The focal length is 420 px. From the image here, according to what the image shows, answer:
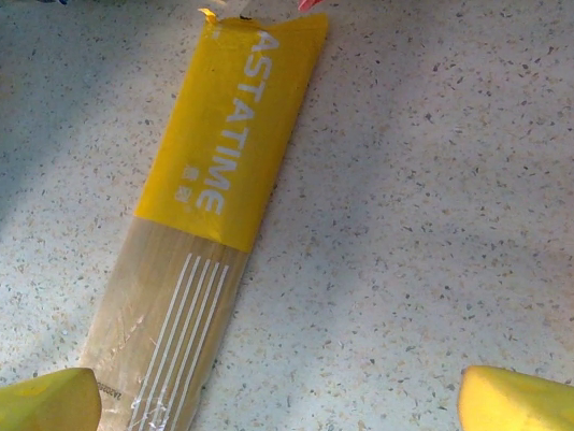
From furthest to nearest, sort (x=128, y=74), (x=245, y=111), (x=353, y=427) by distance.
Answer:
(x=128, y=74) > (x=245, y=111) > (x=353, y=427)

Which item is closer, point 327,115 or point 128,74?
point 327,115

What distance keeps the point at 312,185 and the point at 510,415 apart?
194 millimetres

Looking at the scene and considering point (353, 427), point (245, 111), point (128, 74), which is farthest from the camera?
point (128, 74)

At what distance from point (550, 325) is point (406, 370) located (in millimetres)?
75

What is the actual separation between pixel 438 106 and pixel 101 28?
10.31 inches

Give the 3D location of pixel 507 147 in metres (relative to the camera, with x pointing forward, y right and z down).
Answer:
(0.238, 0.122, -0.037)

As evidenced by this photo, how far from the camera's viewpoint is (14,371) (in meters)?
0.281

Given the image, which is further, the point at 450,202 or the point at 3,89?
the point at 3,89

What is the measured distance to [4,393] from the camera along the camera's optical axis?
0.074 m

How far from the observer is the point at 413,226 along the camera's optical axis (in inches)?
9.46

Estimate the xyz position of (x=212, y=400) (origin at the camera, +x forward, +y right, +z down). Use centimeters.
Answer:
(24.4, -4.4, 11.0)

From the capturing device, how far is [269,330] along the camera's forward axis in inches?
9.67

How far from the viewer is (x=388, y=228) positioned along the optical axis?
0.243 metres

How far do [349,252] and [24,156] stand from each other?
26.3 cm

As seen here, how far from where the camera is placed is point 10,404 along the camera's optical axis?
0.229 feet

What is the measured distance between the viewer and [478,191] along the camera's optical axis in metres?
0.236

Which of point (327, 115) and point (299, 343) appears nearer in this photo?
point (299, 343)

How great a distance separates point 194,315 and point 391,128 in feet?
0.525

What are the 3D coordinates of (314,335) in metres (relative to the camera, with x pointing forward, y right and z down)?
(0.239, 0.016, 0.069)

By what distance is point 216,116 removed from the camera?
25.1cm

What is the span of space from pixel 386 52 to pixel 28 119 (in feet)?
0.905

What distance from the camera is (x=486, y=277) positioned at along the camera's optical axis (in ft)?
0.739
